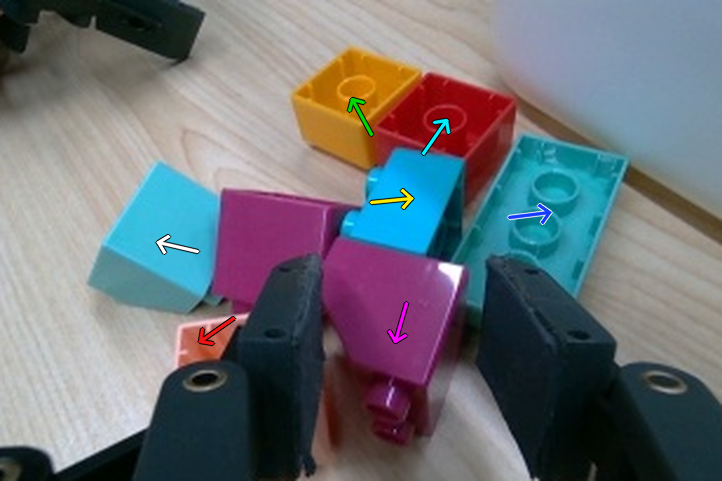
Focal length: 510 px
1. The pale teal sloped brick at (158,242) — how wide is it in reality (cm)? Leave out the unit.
2.6
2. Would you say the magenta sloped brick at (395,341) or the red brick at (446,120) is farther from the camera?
red brick
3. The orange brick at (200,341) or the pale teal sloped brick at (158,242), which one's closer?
orange brick
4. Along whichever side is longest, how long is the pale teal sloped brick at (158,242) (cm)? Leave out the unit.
3.9
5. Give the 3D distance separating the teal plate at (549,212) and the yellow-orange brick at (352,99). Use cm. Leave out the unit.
7.1
